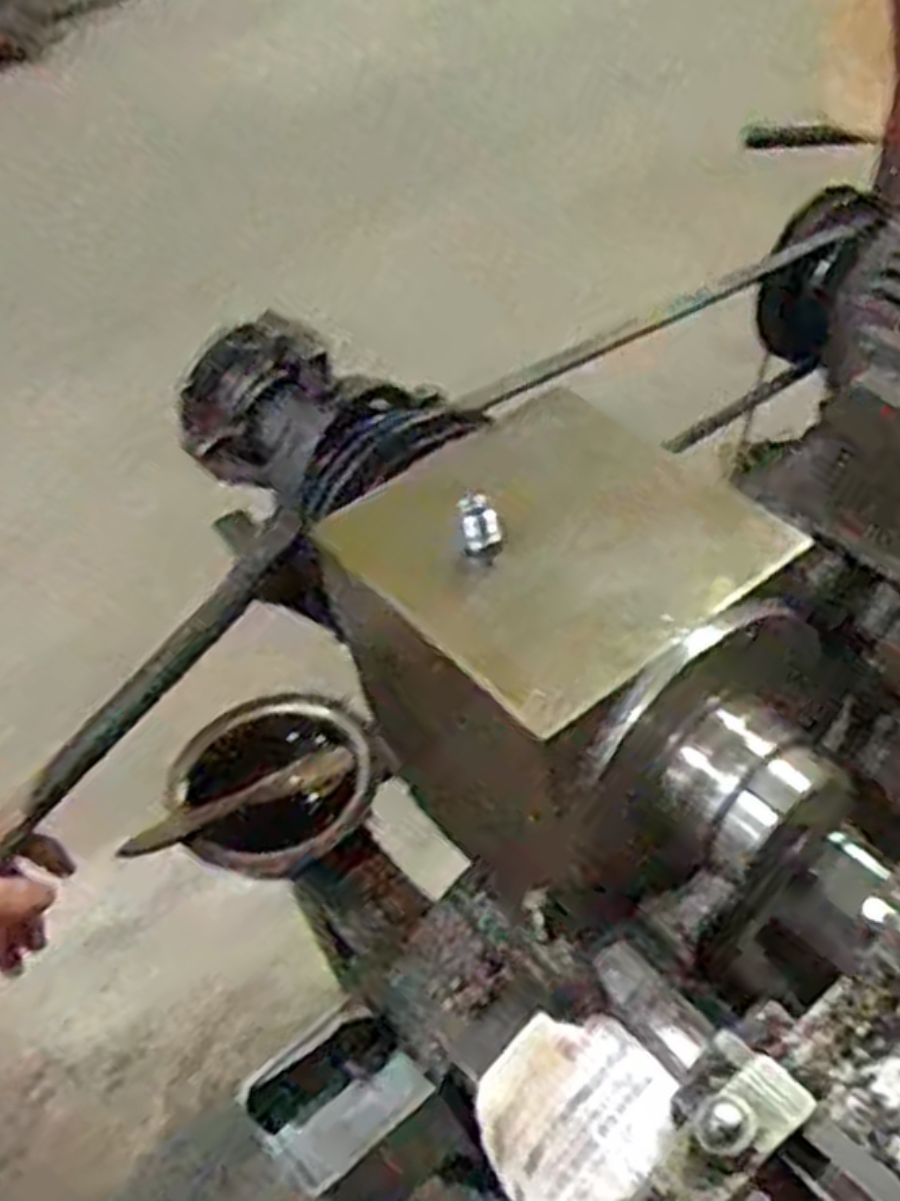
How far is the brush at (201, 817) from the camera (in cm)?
72.9
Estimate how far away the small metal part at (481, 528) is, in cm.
49.6
